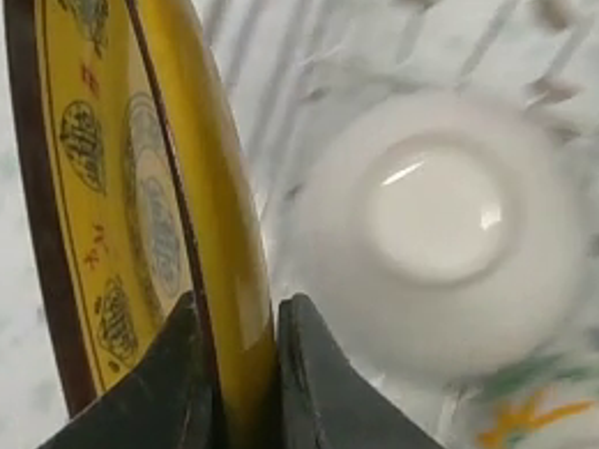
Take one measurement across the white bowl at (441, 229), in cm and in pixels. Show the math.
Real span ≈ 10.4 cm
Edge pixels: (382, 105), (494, 370)
Span in pixels = √((494 - 382)² + (370 - 105)²) = 288 px
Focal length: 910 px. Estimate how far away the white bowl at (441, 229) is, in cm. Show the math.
Depth = focal length · real span / span in pixels = 910 · 10.4 / 288 = 32.9 cm
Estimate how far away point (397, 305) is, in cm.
31.8
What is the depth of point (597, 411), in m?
0.306
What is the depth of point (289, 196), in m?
0.421
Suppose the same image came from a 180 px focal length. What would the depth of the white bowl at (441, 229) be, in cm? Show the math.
Depth = focal length · real span / span in pixels = 180 · 10.4 / 288 = 6.5 cm
